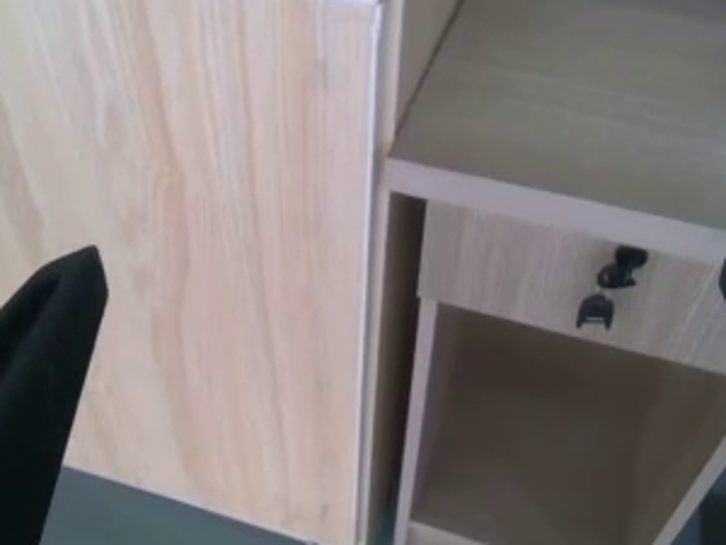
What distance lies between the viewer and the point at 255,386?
763 millimetres

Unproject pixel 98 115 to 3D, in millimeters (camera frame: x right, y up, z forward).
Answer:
(-193, 113, 578)

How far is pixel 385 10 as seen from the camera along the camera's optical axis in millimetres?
476

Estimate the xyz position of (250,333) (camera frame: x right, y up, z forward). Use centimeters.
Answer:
(-10.0, -5.7, 70.7)

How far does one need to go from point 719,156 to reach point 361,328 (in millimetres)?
295

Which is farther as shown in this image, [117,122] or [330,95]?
[117,122]

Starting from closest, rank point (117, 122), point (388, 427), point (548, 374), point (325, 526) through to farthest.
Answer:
point (117, 122) → point (388, 427) → point (325, 526) → point (548, 374)

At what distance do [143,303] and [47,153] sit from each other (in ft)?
0.55

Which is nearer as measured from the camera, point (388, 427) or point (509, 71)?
point (509, 71)

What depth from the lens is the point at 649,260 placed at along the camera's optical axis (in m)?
0.54

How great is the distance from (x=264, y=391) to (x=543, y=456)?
0.42 meters

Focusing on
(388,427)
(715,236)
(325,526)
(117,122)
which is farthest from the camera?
(325,526)

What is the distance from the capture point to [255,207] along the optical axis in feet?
1.97

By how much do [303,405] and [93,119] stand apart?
0.33 m

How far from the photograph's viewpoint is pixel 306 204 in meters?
0.58

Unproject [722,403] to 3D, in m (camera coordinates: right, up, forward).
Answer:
(0.315, -0.116, 0.700)

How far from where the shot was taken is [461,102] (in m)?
0.58

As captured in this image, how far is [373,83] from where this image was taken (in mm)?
497

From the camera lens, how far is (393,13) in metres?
0.48

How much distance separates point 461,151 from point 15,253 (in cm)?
43.4

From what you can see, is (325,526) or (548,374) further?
(548,374)

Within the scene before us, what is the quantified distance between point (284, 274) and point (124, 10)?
23.3cm

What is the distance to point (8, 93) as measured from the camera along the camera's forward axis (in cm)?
58.7
